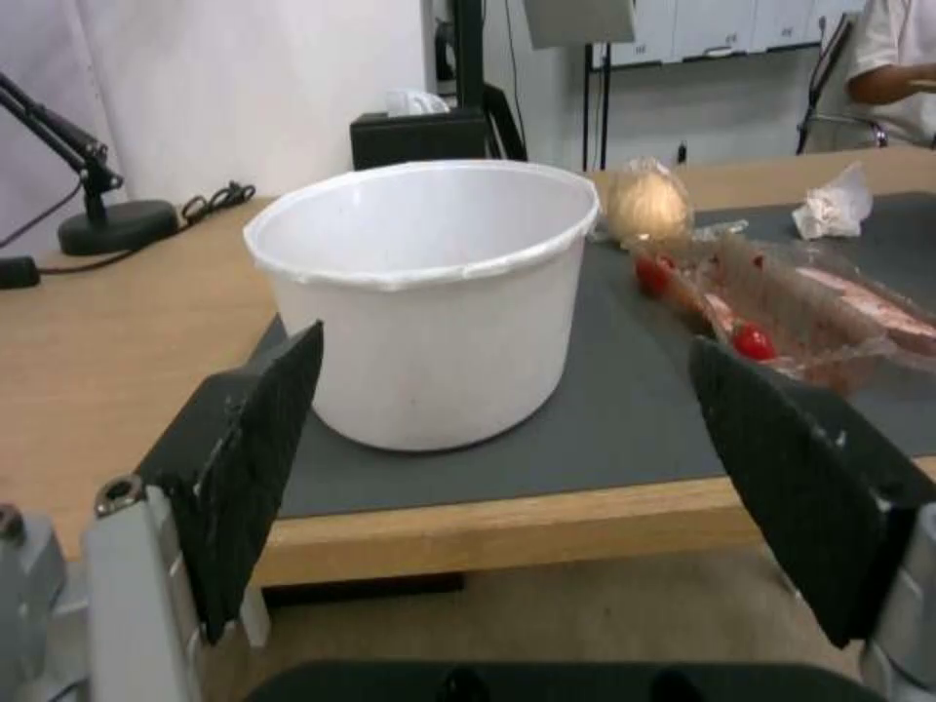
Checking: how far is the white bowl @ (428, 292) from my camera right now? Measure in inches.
Looks like 9.3 inches.
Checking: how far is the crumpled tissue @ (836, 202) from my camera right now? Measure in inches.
Looks like 19.7 inches.
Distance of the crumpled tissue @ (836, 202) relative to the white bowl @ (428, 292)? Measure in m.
Around 0.499 meters.
